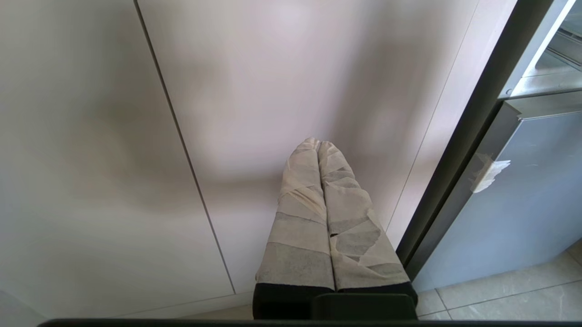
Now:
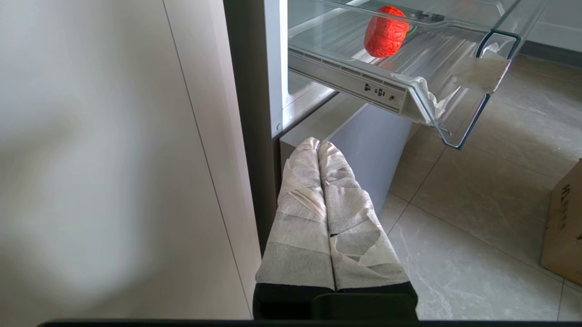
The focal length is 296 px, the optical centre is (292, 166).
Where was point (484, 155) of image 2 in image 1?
hidden
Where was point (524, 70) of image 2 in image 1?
out of view
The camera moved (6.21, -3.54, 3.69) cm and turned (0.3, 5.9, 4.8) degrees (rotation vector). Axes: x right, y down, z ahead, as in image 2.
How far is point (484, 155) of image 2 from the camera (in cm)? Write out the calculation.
Same point in image 1: hidden, so can't triangulate
Depth by eye ≈ 152.7 cm
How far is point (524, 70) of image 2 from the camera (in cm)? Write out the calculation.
Same point in image 1: out of view, so can't triangulate
Depth by eye ≈ 207.2 cm
